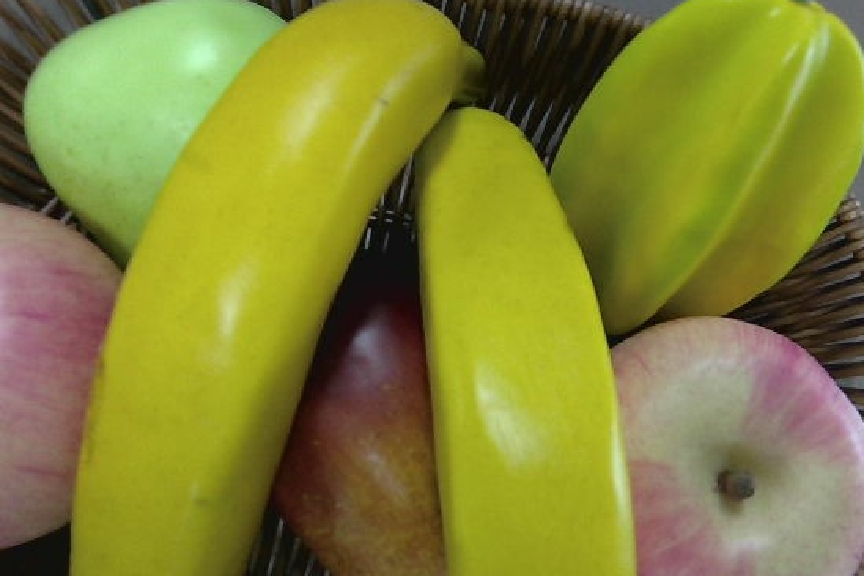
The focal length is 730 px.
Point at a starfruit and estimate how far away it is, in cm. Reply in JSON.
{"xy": [708, 151], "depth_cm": 16.3}
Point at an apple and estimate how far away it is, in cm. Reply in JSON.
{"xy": [742, 480], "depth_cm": 16.7}
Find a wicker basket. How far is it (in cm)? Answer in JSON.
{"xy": [535, 40], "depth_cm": 21.7}
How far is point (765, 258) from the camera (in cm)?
19.0
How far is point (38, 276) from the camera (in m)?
0.155
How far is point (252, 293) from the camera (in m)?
0.136
